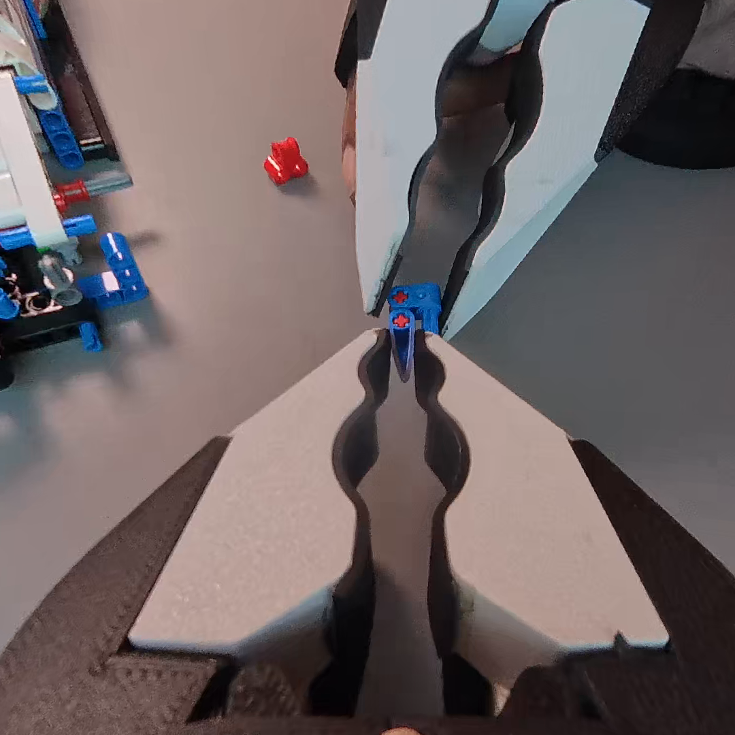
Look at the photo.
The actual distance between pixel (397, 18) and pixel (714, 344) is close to 16 cm.
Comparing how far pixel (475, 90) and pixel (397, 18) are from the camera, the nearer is pixel (397, 18).
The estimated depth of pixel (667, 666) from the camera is 6 cm.
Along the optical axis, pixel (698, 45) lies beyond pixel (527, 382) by 5 cm.
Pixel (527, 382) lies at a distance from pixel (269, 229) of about 11 cm.
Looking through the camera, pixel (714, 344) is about 20 cm away.
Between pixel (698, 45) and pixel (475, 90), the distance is 12 cm.
